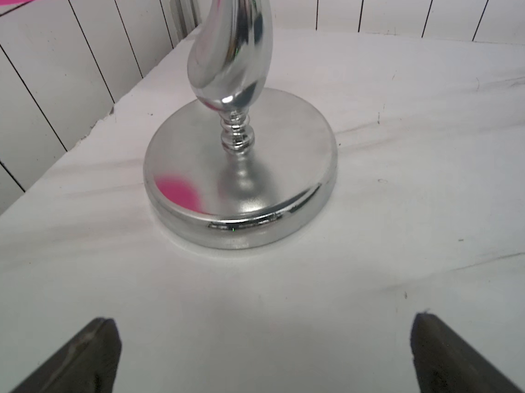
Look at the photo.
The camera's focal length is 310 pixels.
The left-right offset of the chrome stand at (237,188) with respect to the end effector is 0.3 inches to the left.
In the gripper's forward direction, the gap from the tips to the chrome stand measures 4.4 inches.
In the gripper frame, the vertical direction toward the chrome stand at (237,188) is down.
